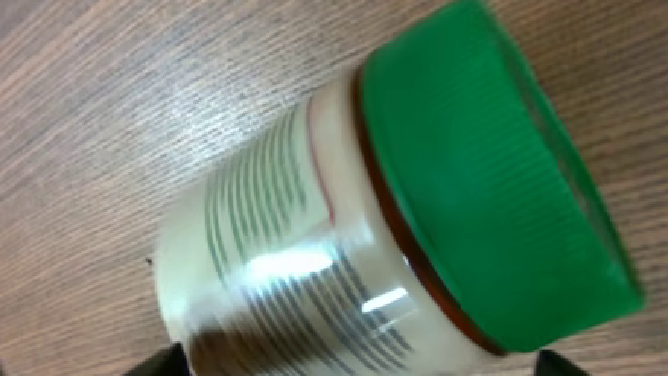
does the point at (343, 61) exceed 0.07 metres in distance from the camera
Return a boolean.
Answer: True
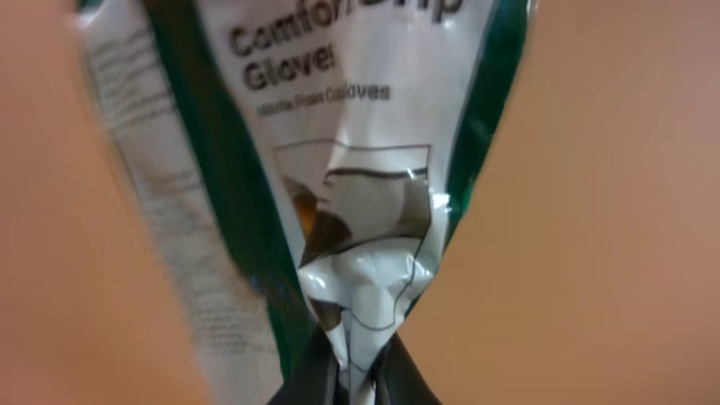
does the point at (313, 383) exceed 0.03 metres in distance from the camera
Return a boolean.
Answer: True
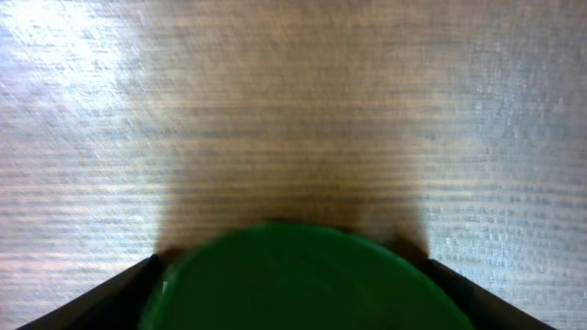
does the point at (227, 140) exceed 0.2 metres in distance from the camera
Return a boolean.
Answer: False
